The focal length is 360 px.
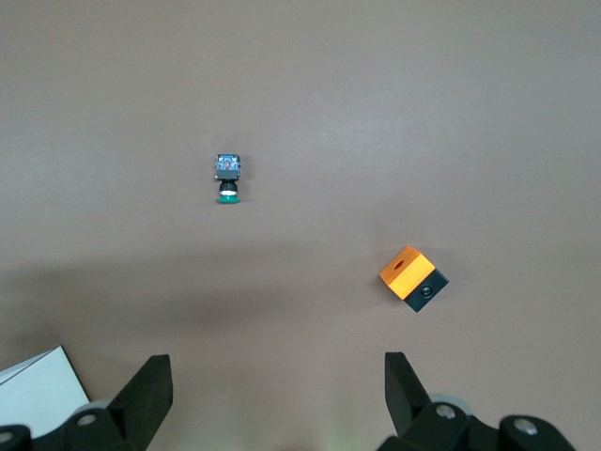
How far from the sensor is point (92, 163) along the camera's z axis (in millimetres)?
617

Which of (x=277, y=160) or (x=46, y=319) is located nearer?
(x=277, y=160)

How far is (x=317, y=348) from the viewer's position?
65.8cm

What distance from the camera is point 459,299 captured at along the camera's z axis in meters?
0.642

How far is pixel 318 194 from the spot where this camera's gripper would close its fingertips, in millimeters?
472

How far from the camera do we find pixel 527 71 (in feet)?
1.936

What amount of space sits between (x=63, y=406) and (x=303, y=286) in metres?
0.451

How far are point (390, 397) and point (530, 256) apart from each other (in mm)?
607

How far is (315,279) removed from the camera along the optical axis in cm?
64.0

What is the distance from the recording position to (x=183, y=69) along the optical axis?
0.595m

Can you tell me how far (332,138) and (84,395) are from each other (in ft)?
2.107

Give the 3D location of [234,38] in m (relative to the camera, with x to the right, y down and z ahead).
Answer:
(-0.111, -0.307, 0.588)

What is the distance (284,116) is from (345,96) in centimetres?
10.6

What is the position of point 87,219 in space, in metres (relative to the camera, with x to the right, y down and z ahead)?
(-0.375, -0.013, 0.629)

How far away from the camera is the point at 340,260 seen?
0.635 m

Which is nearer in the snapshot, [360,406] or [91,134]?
[91,134]

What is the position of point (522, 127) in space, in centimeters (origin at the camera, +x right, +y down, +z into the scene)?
(36.7, -16.7, 60.2)

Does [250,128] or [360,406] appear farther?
[360,406]

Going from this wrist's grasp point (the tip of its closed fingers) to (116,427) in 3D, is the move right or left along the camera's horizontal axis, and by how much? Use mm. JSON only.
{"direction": "left", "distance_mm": 43}

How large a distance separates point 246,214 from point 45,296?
39.5 cm

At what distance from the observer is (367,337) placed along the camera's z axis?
2.145 ft

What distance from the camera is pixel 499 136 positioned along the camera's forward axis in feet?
1.983

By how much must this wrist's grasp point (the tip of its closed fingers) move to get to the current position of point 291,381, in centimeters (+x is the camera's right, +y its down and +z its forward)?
(-1.0, 22.6, 50.4)

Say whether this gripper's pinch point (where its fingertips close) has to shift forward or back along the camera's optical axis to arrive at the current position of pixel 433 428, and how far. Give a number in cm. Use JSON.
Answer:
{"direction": "back", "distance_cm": 6.6}

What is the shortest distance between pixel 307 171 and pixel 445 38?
310 mm
